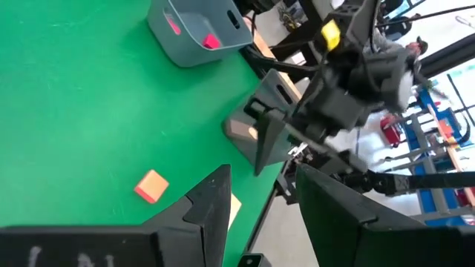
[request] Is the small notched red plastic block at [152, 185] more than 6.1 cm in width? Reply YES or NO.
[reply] NO
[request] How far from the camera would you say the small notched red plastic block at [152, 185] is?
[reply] Roughly 12.1 in from the viewpoint.
